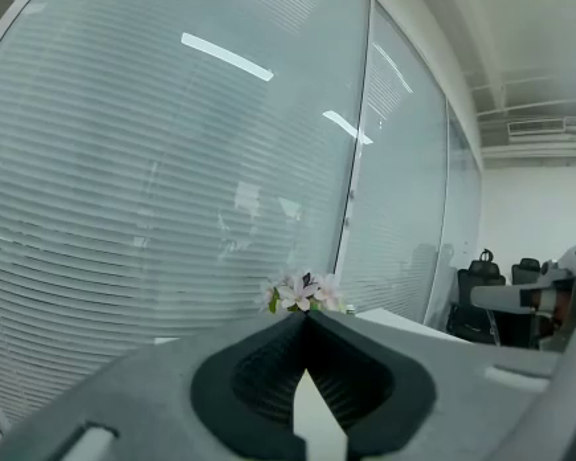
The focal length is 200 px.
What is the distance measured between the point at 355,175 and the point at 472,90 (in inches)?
123.83

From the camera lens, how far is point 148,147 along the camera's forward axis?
1.142 ft

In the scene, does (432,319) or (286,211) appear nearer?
(286,211)

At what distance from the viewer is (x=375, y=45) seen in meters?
0.658

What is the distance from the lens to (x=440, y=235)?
3.978 ft

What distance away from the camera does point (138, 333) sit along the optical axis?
373 mm

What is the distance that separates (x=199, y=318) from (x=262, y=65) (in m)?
0.665

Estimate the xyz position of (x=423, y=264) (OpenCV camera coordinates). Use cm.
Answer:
(83.0, 22.2, 107.7)

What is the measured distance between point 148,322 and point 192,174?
34.3 cm

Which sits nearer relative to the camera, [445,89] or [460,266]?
[445,89]

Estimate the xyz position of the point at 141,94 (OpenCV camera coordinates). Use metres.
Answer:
(-0.312, -0.274, 0.315)

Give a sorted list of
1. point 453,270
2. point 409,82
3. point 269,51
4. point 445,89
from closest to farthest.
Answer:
1. point 269,51
2. point 409,82
3. point 445,89
4. point 453,270

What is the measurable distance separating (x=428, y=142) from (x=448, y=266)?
1.119 metres

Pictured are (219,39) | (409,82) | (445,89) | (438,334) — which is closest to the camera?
(219,39)

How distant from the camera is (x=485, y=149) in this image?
214.2 centimetres

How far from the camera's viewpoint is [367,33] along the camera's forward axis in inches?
24.58

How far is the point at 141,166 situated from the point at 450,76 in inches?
99.60

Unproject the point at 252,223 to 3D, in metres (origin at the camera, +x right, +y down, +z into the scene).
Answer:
(-0.089, -0.018, 0.495)

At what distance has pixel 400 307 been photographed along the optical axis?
97.7 centimetres

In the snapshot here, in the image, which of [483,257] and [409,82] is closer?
[409,82]

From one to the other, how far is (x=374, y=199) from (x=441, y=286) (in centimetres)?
130.4

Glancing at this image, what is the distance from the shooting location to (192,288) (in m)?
0.436

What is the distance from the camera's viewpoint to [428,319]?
130.8 centimetres
